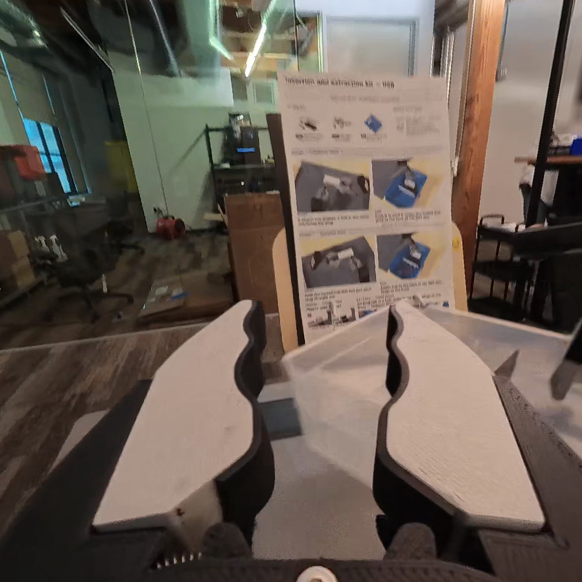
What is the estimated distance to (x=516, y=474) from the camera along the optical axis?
62mm

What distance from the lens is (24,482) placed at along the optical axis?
1571 millimetres

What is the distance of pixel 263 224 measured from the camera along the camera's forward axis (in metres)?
2.928

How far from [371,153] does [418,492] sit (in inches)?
24.79

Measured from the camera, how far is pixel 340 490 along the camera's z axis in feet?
1.652

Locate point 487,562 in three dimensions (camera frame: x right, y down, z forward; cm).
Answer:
(3.0, 4.1, 5.0)

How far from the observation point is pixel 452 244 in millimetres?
648

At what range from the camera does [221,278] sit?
3.654 metres

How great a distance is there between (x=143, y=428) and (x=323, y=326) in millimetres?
539

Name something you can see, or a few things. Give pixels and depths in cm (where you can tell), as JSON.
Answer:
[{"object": "stand", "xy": [364, 198], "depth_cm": 62.6}, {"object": "grey table", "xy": [316, 507], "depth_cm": 48.2}, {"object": "wooden post", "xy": [480, 87], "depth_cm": 283.3}, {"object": "clear bin", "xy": [340, 372]}]

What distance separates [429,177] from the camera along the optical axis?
63.7 cm

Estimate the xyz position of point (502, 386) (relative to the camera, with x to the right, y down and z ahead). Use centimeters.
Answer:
(5.1, 2.3, 8.2)

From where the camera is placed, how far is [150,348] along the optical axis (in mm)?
2736
